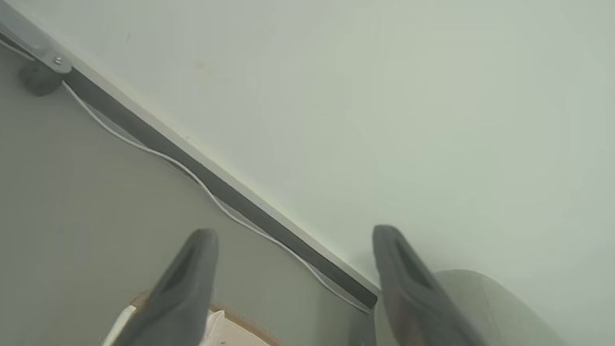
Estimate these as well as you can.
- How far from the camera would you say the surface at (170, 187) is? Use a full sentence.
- In camera coordinates, the surface at (170, 187) has a depth of 29.2 in.
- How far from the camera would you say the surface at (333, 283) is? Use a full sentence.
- In camera coordinates, the surface at (333, 283) has a depth of 36.6 in.
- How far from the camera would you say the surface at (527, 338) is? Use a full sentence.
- In camera coordinates, the surface at (527, 338) has a depth of 24.0 in.
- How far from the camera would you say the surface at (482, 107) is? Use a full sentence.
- In camera coordinates, the surface at (482, 107) has a depth of 25.8 in.
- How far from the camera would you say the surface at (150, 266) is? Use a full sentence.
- In camera coordinates, the surface at (150, 266) has a depth of 23.9 in.
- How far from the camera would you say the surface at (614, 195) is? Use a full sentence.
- In camera coordinates, the surface at (614, 195) has a depth of 28.3 in.
